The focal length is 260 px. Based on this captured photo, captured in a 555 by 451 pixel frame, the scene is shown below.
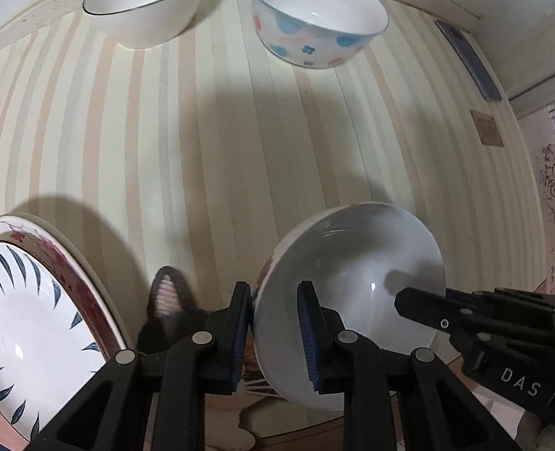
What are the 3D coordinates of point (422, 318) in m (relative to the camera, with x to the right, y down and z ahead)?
(0.081, 0.052, 0.120)

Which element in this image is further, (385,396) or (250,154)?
(250,154)

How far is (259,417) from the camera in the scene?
6.19 inches

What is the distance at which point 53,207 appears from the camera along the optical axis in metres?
0.142

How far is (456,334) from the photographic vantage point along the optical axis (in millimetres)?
95

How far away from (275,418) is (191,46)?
0.321 metres

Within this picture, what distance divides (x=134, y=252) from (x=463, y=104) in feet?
1.275

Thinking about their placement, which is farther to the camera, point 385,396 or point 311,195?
point 311,195

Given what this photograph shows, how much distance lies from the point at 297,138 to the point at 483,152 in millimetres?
249

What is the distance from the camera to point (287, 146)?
18.3 cm

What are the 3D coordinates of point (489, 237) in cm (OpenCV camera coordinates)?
(24.5, 1.5, 22.0)

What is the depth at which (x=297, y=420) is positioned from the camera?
0.162m

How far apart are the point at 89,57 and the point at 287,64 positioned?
0.196 meters

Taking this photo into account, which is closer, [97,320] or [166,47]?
[97,320]

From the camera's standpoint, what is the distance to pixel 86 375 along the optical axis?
11.3 cm

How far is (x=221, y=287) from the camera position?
0.164 m

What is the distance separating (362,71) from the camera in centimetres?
20.8

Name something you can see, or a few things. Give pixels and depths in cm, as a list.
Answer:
- round striped wooden table (228, 155): 17.4 cm
